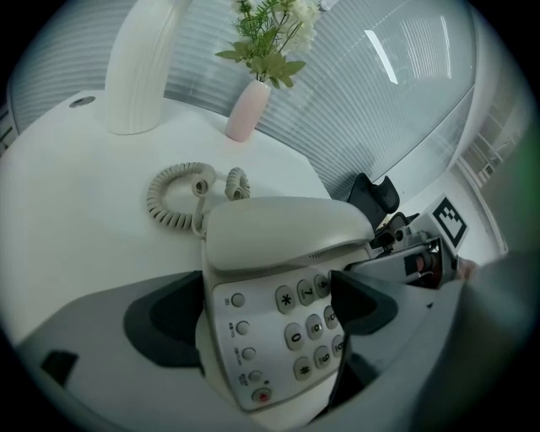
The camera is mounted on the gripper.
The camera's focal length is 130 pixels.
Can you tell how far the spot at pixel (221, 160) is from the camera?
193 millimeters
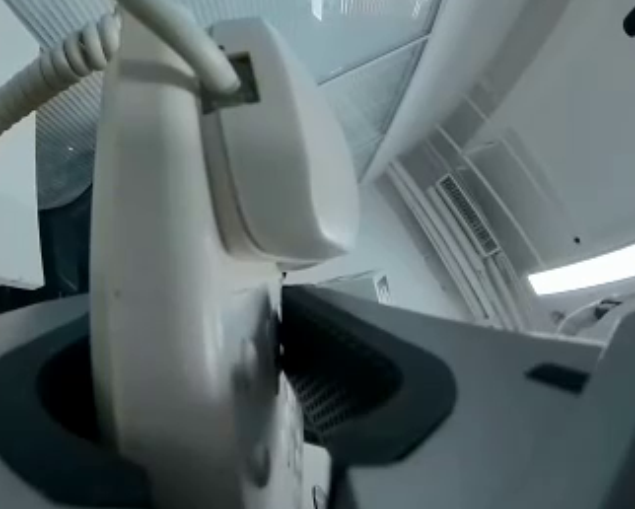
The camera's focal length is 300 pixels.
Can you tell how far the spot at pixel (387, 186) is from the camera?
3826 millimeters
